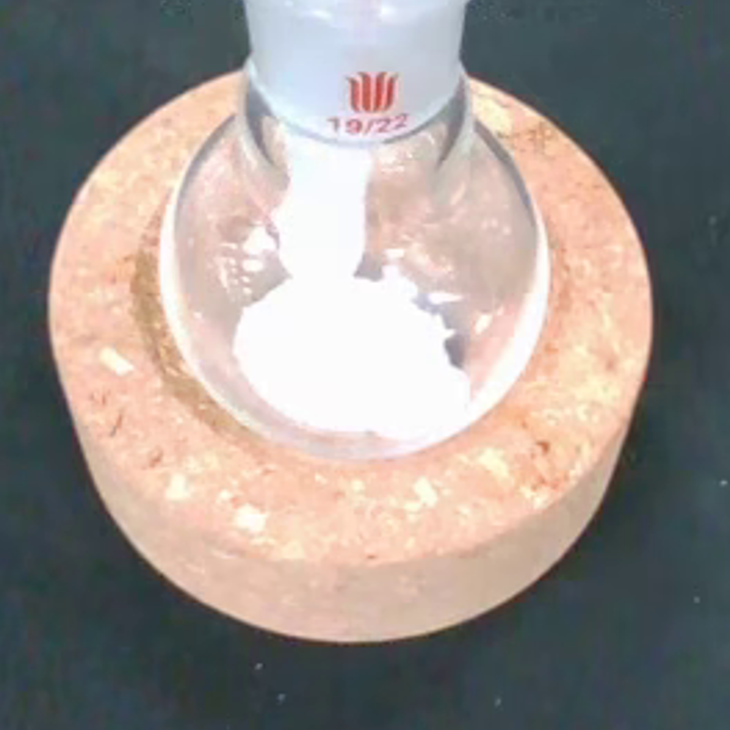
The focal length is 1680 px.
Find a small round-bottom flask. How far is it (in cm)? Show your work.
Location: (352, 247)
Endpoints: (190, 167), (529, 201)
Span in the image = sqrt((529 - 190)**2 + (201 - 167)**2) = 341 px
Physical span ~ 4.2 cm
Depth = focal length * physical span / span in the image = 1680 * 4.2 / 341 = 20.7 cm
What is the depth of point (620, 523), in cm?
24.5
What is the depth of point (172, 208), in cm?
21.1
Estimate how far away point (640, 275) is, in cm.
23.0
